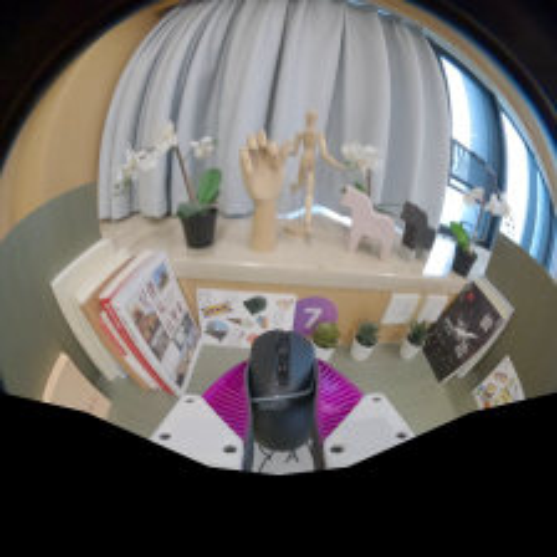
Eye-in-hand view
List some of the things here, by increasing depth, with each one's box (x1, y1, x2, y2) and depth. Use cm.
- book: [99, 251, 199, 395], 30.9 cm
- wooden hand model: [239, 132, 291, 251], 36.7 cm
- white orchid potted plant: [114, 122, 221, 249], 39.7 cm
- wooden mannequin figure: [286, 109, 343, 236], 42.3 cm
- white orchid potted plant: [341, 142, 395, 216], 43.0 cm
- small potted succulent: [311, 321, 341, 361], 43.9 cm
- small potted succulent: [400, 321, 430, 361], 44.8 cm
- white horse figurine: [341, 186, 395, 261], 44.9 cm
- sticker sheet: [196, 288, 296, 348], 45.6 cm
- small potted succulent: [351, 323, 380, 361], 46.0 cm

